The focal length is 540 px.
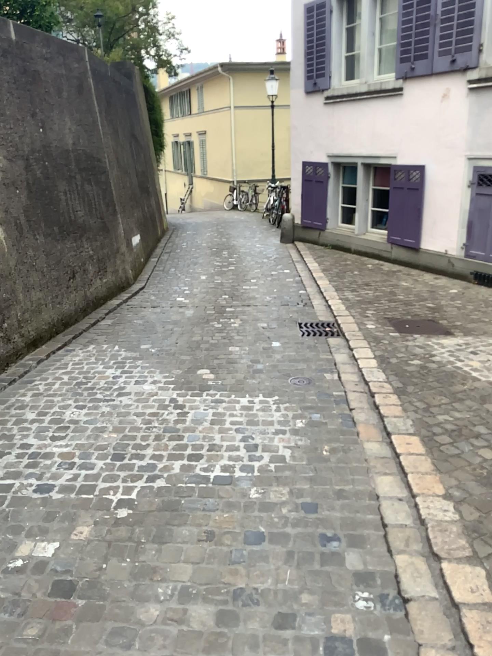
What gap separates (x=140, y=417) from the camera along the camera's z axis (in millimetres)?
3334

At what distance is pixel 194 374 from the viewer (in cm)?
401

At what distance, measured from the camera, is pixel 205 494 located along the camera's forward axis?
2.56 meters

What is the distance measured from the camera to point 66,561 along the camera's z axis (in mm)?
2127

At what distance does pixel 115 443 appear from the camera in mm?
3023

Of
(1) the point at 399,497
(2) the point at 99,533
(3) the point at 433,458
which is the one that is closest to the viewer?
(2) the point at 99,533

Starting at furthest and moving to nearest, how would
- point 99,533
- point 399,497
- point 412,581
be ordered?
point 399,497 > point 99,533 > point 412,581

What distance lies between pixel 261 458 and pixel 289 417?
52cm

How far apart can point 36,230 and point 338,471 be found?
11.0 ft

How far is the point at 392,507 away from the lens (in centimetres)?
246

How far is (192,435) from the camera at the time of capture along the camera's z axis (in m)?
3.12

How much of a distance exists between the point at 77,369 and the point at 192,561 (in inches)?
91.1

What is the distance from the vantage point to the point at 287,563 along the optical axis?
2129 millimetres

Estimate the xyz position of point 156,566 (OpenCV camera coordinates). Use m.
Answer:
(-0.34, 0.96, 2.11)

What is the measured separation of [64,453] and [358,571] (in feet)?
5.43

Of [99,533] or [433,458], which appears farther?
[433,458]

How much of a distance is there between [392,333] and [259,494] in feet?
9.06

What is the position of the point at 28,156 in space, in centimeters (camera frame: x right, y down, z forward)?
(-185, -140, 462)

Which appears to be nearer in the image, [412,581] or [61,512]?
[412,581]

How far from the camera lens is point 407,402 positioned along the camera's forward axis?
3471 mm

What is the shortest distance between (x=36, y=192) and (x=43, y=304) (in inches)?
38.7

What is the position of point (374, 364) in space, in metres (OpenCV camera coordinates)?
(0.98, 0.33, 4.12)
